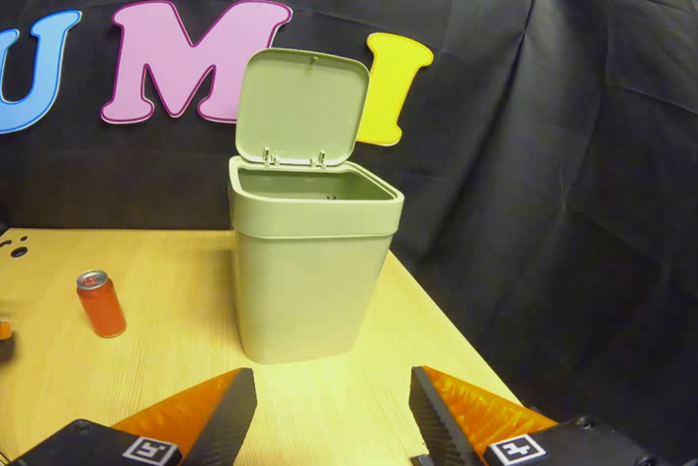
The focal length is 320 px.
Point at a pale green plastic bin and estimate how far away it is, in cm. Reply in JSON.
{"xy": [315, 211], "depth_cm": 34.2}
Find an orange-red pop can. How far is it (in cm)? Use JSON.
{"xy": [96, 290], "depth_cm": 37.2}
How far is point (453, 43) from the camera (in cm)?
57.4
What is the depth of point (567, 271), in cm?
66.0
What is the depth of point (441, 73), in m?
0.62
